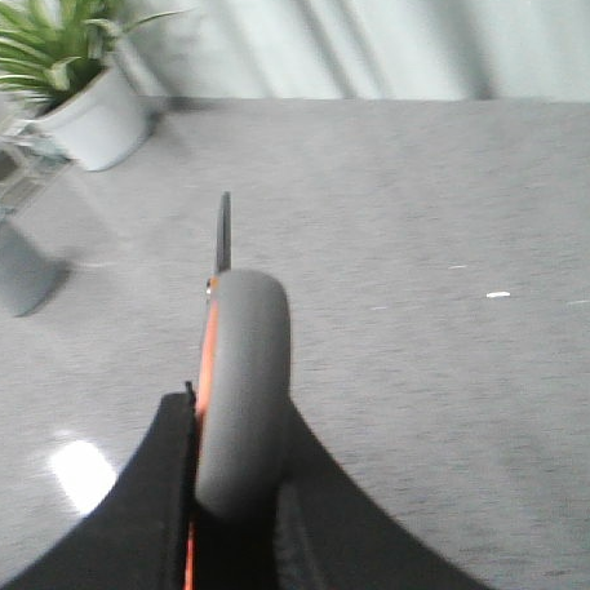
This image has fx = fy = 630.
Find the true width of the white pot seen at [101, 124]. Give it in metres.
Approx. 0.158 m.
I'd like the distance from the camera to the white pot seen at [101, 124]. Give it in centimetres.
Approx. 103.2 cm.
